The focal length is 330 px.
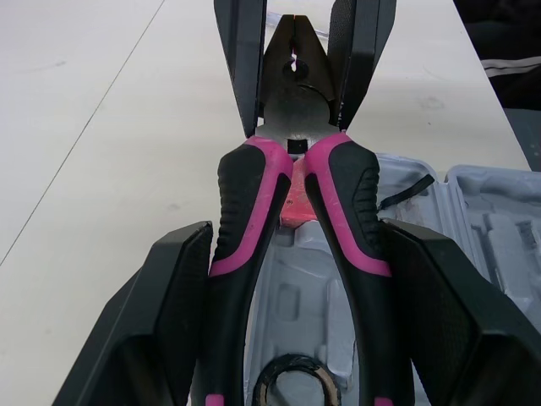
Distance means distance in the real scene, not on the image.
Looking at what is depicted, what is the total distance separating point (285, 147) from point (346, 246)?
0.130ft

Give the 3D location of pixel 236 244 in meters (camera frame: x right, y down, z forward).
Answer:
(-0.008, 0.010, 0.084)

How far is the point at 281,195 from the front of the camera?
94mm

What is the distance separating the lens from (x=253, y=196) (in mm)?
91

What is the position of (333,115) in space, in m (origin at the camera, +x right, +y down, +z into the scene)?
(0.023, -0.032, 0.118)

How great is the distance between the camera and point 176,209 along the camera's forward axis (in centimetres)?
27.6

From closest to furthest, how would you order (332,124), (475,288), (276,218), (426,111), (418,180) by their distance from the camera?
(475,288) < (276,218) < (332,124) < (418,180) < (426,111)

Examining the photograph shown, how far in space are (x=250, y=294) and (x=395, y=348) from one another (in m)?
0.035

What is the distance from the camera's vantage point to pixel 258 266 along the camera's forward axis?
0.084m

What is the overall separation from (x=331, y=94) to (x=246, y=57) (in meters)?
0.033

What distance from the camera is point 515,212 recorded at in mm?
249

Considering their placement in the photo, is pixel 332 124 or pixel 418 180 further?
pixel 418 180

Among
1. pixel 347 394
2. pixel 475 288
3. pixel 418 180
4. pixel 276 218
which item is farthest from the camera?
pixel 418 180

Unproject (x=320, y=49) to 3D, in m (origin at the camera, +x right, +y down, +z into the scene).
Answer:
(0.019, -0.058, 0.124)

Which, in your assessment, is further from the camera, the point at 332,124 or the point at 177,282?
the point at 332,124

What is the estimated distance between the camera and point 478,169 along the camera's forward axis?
24.9 cm

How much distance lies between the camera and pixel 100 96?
0.362 m

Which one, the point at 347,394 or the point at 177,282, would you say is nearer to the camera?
the point at 177,282

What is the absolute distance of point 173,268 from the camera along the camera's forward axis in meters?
0.068

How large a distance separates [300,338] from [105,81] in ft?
1.155

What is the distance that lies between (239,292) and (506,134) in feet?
1.098

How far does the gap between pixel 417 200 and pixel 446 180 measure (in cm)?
2.9

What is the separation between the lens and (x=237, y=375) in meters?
0.072
